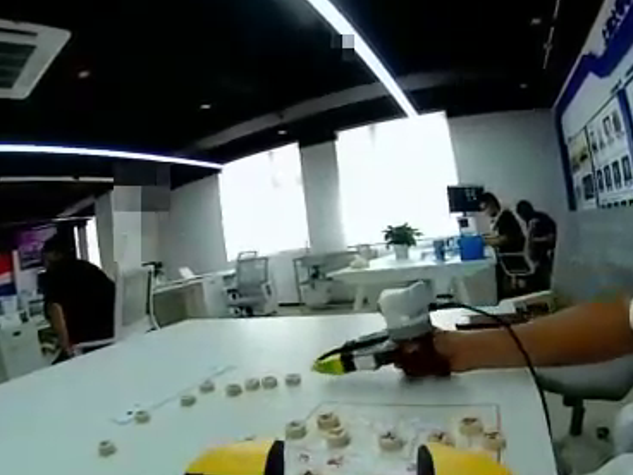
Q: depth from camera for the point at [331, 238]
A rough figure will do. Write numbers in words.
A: Five hundred twenty-two centimetres
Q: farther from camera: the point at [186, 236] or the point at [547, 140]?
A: The point at [186, 236]
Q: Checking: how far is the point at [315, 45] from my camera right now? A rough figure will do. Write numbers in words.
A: Three hundred twenty-three centimetres
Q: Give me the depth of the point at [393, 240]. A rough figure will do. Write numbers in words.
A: Three hundred forty-one centimetres
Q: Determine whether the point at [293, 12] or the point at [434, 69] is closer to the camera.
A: The point at [293, 12]
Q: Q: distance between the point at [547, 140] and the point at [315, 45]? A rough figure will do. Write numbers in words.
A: Three hundred fifteen centimetres
